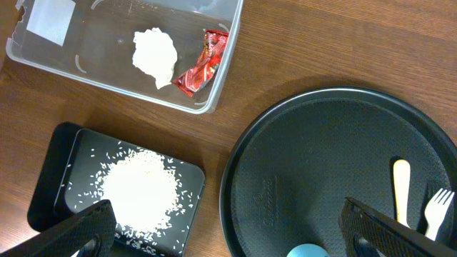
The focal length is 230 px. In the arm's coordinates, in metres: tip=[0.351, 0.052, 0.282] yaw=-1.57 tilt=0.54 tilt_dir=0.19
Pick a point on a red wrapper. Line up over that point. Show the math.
Red wrapper: pixel (194, 78)
Where the gripper would land: (249, 163)
Offset right in the image ~ -0.087 m
Offset up in the image ~ 0.135 m
Image right, in the arm's axes = (cos(yaw), sin(yaw)) = (cos(-1.57), sin(-1.57)) = (0.001, -1.000)
Image up, in the arm's axes = (-sin(yaw), cos(yaw)) = (1.000, 0.001)
Move = offset right * image right + offset up * image up = -0.087 * (0.001, -1.000) + 0.135 * (1.000, 0.001) = (0.135, 0.087) m
Target = tip + move = (0.351, 0.052) + (0.135, 0.087) = (0.486, 0.139) m
Length of the move = sqrt(0.135**2 + 0.087**2) = 0.161 m
Lined up to begin with (within 0.02 m)? 0.161 >= 0.02, so no
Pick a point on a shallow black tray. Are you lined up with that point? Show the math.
Shallow black tray: pixel (316, 150)
Where the gripper would land: (249, 163)
Offset right in the image ~ 0.108 m
Offset up in the image ~ 0.021 m
Image right, in the arm's axes = (cos(yaw), sin(yaw)) = (cos(-1.57), sin(-1.57)) = (0.001, -1.000)
Image up, in the arm's axes = (-sin(yaw), cos(yaw)) = (1.000, 0.001)
Move = offset right * image right + offset up * image up = 0.108 * (0.001, -1.000) + 0.021 * (1.000, 0.001) = (0.021, -0.108) m
Target = tip + move = (0.351, 0.052) + (0.021, -0.108) = (0.372, -0.056) m
Length of the move = sqrt(0.021**2 + (-0.108)**2) = 0.110 m
Lined up (within 0.02 m)? 0.110 >= 0.02, so no
